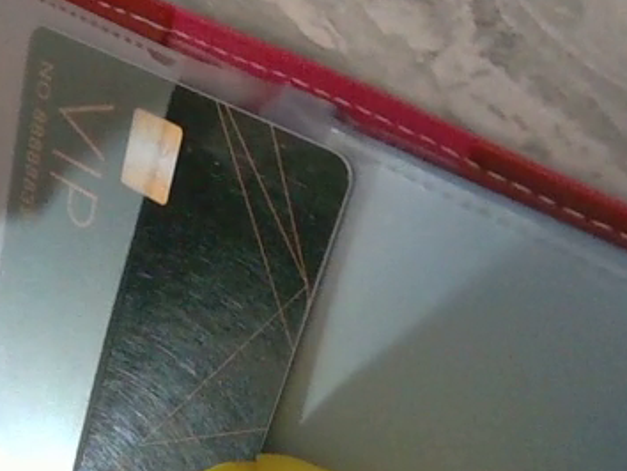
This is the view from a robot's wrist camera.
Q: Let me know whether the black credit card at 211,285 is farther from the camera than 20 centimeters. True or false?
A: False.
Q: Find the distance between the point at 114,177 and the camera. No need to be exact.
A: 10 centimeters.
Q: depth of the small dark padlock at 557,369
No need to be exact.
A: I'd need a view that shows the small dark padlock, and this one doesn't.
